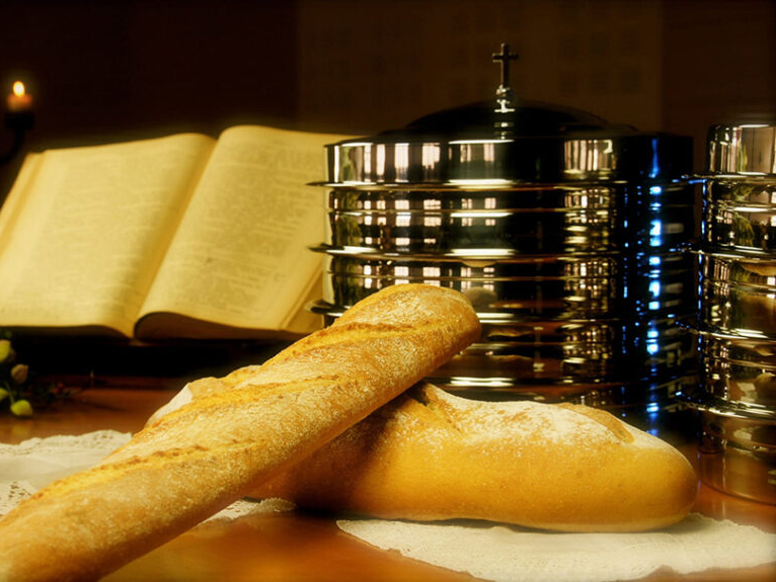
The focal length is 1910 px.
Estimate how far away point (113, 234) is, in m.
1.987
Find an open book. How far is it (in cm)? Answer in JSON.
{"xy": [162, 238], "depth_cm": 197.1}
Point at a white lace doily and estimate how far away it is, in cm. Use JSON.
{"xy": [32, 473], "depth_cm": 146.8}
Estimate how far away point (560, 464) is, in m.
1.280
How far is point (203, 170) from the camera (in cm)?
203.0
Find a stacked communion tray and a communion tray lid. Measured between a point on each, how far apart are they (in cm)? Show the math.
Stacked communion tray: at (527, 248), depth ≈ 149.6 cm
Communion tray lid: at (507, 149), depth ≈ 148.8 cm
Offset across the image ≈ 7.8 cm
Depth offset = 149.6 - 148.8 = 0.8 cm
Distance = √(offset across the image² + depth offset²) = √(7.8² + 0.8²) = 7.8 cm
